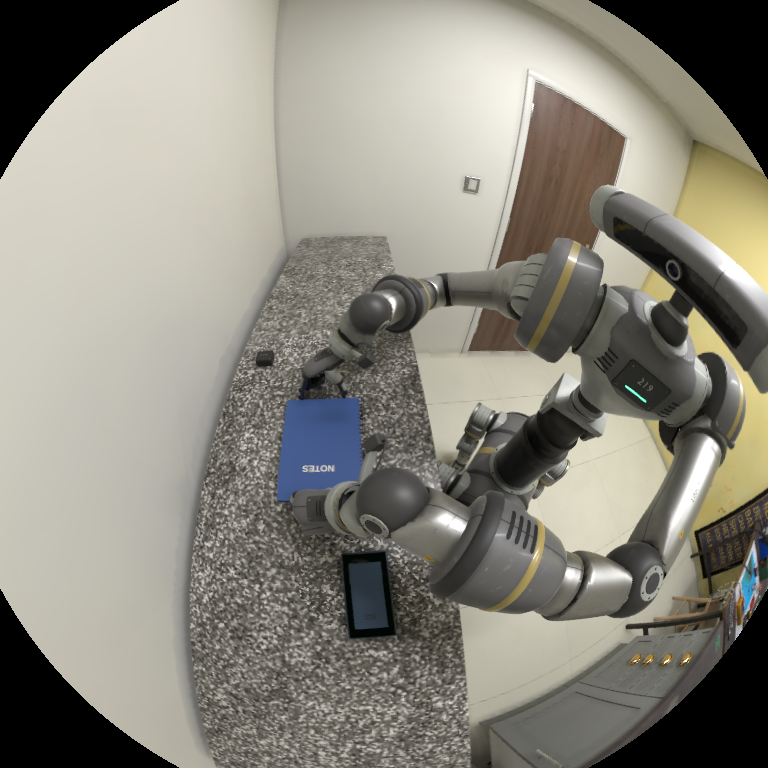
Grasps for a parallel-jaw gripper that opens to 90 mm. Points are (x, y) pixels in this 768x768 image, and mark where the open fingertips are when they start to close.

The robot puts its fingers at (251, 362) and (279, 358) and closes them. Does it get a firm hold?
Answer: Yes

